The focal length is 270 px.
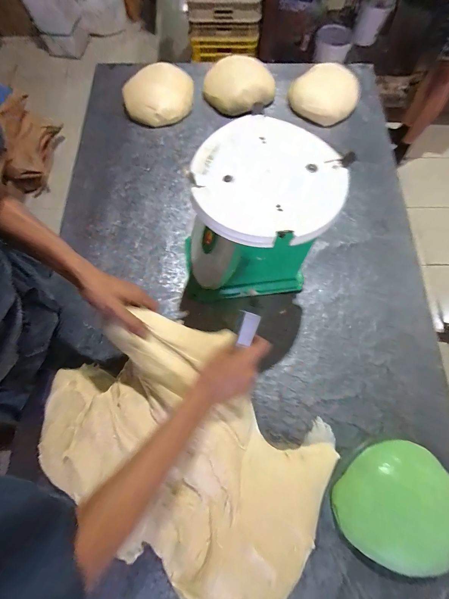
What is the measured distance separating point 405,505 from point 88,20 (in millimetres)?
2781

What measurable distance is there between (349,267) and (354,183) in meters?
0.25

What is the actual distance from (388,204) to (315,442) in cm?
62.5

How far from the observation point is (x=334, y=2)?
1.71 metres

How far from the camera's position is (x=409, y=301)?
0.62 m

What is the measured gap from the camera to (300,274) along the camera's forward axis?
0.64 meters

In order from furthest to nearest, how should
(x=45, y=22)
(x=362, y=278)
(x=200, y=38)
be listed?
(x=45, y=22) > (x=200, y=38) > (x=362, y=278)

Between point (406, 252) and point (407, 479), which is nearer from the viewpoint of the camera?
point (407, 479)

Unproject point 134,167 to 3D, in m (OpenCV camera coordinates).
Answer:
(-0.240, -0.355, 0.731)

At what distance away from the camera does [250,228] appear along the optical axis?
0.37m

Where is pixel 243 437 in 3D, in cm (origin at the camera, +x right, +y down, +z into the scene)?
(3.4, 24.1, 47.8)

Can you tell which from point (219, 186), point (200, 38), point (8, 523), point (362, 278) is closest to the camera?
point (8, 523)

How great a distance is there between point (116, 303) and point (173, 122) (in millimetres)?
619

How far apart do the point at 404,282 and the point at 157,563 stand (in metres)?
0.76

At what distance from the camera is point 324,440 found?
1.753ft

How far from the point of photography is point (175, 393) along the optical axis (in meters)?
0.44

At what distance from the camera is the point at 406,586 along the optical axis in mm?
466

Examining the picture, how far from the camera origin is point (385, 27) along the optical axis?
64.78 inches

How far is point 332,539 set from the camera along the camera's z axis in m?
0.48

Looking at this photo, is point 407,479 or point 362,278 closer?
point 407,479

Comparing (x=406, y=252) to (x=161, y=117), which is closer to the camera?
(x=406, y=252)

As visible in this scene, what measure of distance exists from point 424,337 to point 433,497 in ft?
0.98

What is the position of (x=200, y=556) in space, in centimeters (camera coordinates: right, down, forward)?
(-3.9, 41.5, 44.0)
